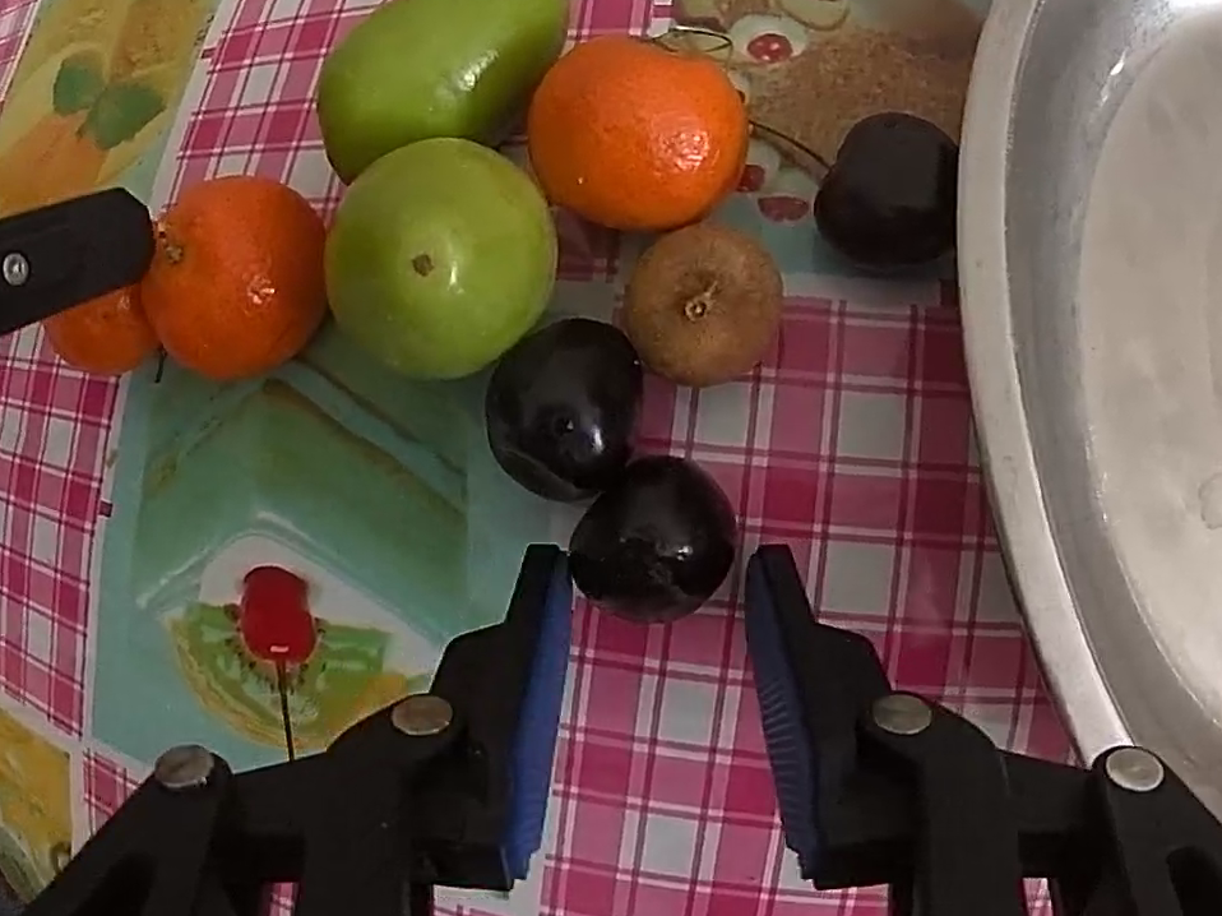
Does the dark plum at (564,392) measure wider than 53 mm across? Nope
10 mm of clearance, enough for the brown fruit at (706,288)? Nope
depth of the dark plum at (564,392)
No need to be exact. About 118 mm
